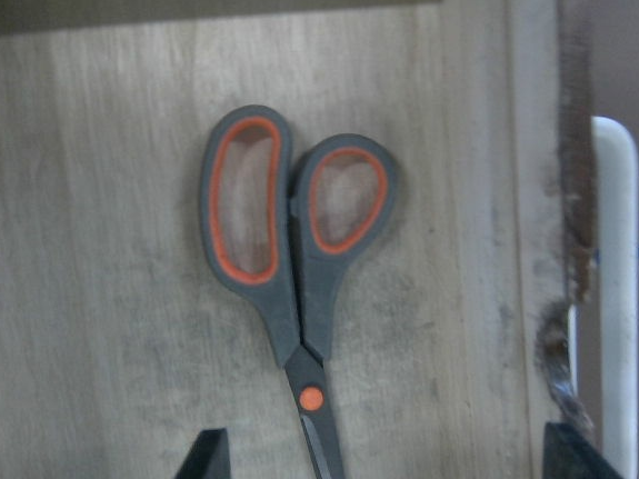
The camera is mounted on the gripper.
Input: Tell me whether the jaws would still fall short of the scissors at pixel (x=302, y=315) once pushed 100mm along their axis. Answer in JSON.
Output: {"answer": false}
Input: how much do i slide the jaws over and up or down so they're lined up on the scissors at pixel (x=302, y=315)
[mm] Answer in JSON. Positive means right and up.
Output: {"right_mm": -30, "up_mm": 24}
